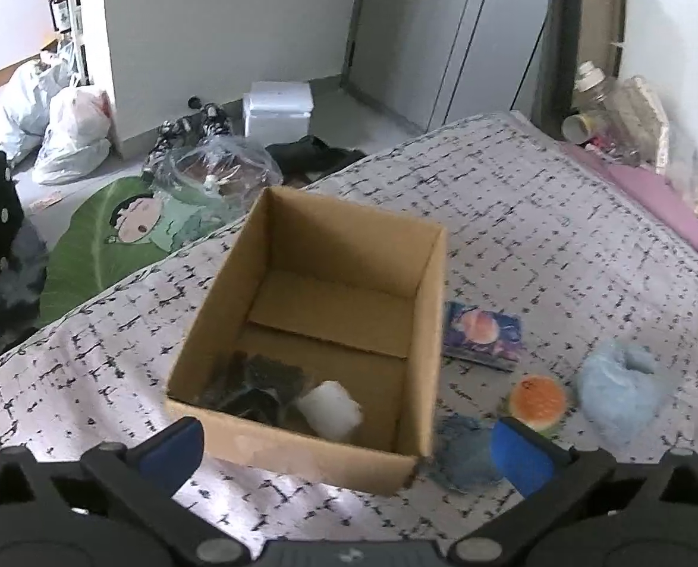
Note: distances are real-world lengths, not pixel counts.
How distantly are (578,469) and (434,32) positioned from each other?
1.48m

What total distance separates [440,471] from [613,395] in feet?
0.50

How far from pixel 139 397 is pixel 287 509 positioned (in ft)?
0.47

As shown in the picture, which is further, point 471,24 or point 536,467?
point 471,24

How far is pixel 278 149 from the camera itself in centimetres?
121.2

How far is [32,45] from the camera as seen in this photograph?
152.2cm

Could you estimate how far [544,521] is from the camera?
63mm

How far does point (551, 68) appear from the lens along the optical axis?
70.5 centimetres

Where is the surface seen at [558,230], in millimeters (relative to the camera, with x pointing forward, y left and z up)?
(520, -267, 72)

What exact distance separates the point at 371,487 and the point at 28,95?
143.2cm

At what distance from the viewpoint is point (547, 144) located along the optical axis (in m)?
0.65

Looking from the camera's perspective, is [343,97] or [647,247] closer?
[647,247]

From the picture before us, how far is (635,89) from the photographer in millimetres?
654

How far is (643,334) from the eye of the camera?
430 mm

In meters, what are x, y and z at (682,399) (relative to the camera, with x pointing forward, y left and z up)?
(0.363, -0.358, -0.117)

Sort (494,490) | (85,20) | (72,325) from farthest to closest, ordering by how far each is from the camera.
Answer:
(85,20) → (72,325) → (494,490)

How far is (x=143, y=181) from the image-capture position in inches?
43.86

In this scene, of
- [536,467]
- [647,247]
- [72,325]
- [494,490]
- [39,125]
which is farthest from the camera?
[39,125]

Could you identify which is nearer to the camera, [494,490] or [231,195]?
[494,490]

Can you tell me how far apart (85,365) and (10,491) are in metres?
0.29

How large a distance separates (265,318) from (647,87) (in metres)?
0.79

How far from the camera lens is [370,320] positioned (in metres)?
0.38

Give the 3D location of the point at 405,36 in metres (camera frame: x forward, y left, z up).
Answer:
(1.346, -0.190, 0.853)
